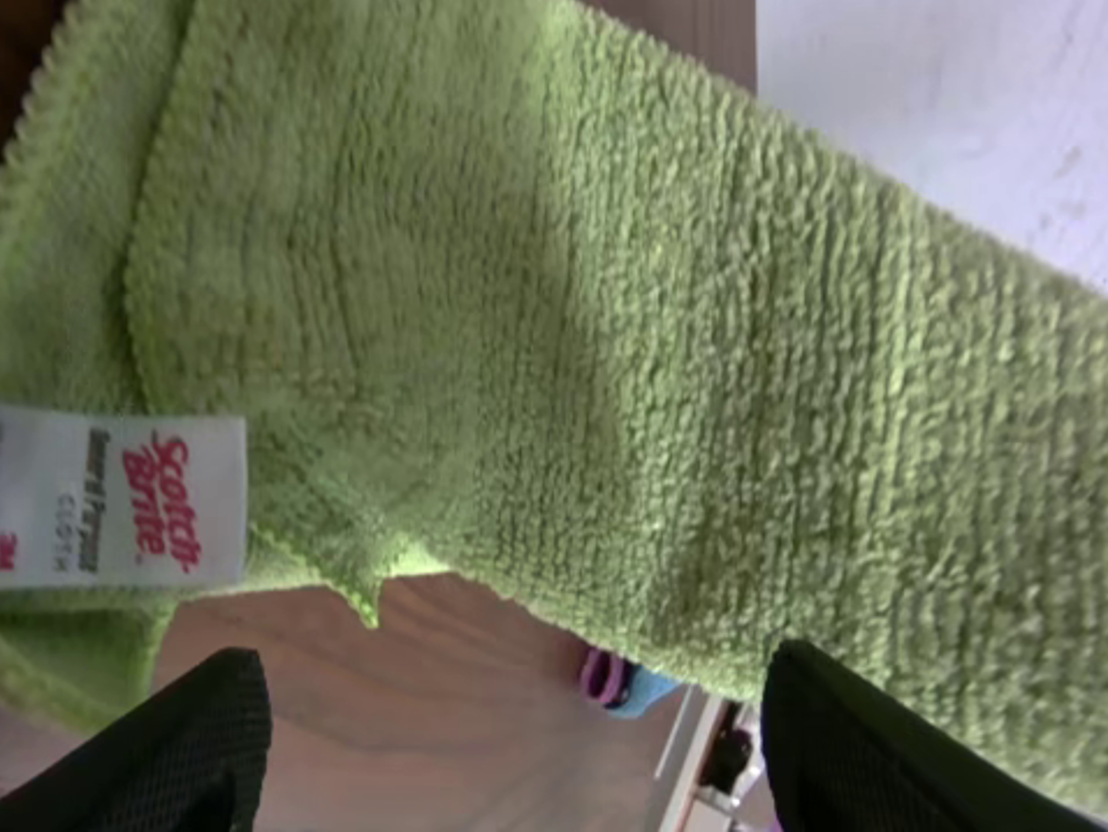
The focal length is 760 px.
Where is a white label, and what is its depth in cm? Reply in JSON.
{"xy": [112, 494], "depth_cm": 9.2}
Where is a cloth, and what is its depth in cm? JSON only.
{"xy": [638, 371], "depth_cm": 11.8}
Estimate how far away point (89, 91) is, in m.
0.087
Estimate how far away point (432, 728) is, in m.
0.240
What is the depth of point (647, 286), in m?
0.119
